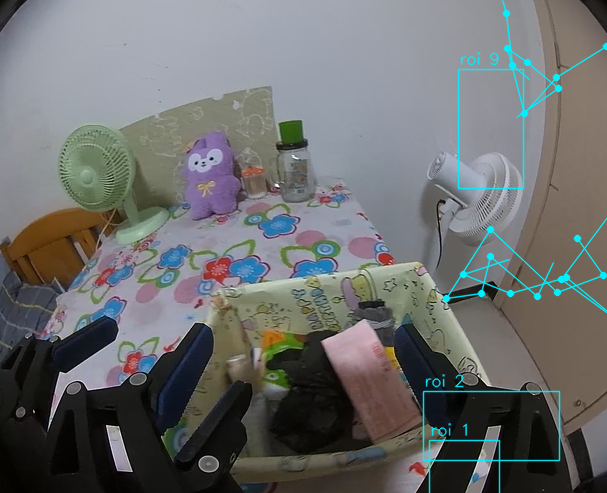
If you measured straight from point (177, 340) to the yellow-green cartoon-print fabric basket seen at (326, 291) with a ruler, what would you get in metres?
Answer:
0.215
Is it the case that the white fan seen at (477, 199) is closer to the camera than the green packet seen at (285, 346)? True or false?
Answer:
False
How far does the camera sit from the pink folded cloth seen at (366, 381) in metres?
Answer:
0.156
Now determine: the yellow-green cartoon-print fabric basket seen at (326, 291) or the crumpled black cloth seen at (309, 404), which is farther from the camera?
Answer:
yellow-green cartoon-print fabric basket
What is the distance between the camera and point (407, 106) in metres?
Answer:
0.600
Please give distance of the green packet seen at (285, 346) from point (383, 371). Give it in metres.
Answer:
0.097
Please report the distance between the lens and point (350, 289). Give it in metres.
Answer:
0.224
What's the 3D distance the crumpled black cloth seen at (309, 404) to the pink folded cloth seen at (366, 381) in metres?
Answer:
0.043
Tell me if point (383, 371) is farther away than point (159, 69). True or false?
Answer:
False
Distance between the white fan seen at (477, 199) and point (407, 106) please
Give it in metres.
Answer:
0.324
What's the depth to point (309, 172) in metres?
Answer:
0.556
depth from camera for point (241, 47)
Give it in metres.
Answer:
0.479
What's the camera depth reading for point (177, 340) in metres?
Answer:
0.288
